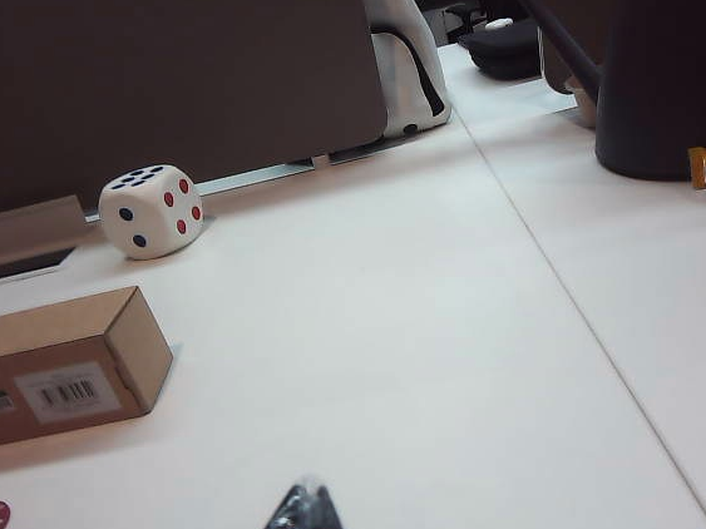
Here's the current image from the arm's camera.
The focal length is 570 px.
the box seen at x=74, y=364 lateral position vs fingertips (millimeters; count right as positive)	-180
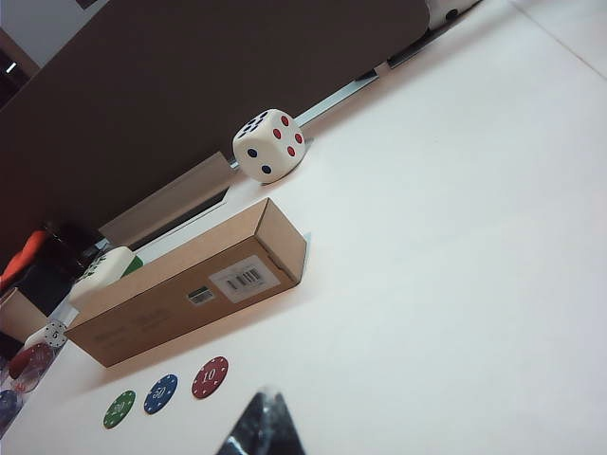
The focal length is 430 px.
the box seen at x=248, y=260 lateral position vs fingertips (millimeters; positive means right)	-52
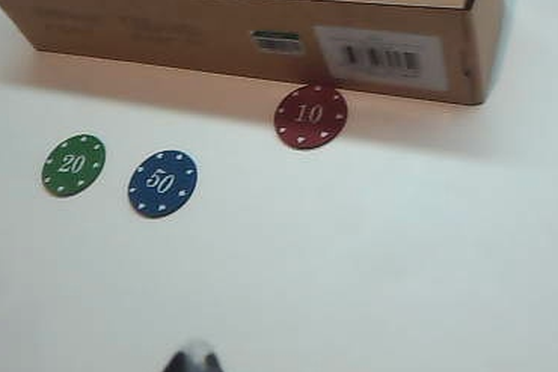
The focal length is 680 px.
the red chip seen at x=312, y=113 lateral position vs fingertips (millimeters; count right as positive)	32
